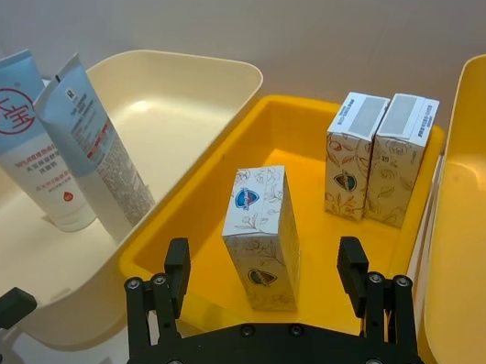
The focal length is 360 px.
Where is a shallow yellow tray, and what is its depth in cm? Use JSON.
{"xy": [282, 130], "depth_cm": 40.2}
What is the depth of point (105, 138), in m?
0.283
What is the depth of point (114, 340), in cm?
29.0
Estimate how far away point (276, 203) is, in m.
0.232
